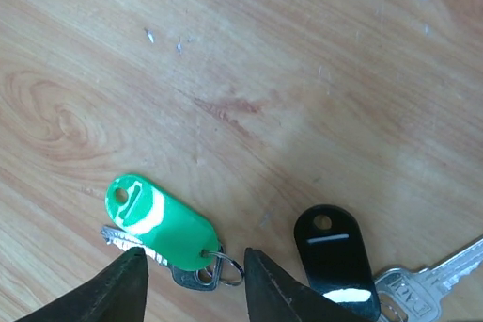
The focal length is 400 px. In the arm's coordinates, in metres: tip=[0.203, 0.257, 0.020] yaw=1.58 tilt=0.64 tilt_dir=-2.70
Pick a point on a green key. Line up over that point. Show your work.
Green key: at (148, 214)
Spot straight below the gripper: (187, 256)
Gap right in the picture ~ -0.016 m
Gap up in the picture ~ 0.015 m
Picture right, in the arm's axes = (cos(yaw), sin(yaw)) = (cos(1.58), sin(1.58)) = (-0.009, 1.000)
Picture up, in the arm's axes = (-sin(yaw), cos(yaw)) = (-1.000, -0.009)
Move = gap right * picture right + gap up * picture up = -0.016 * (-0.009, 1.000) + 0.015 * (-1.000, -0.009) = (-0.015, -0.016) m
New position = tip + move = (0.203, 0.257) + (-0.015, -0.016) = (0.188, 0.241) m
Distance to move = sqrt((-0.015)**2 + (-0.016)**2) = 0.022 m
Already lined up (within 0.02 m)? 0.022 >= 0.02, so no
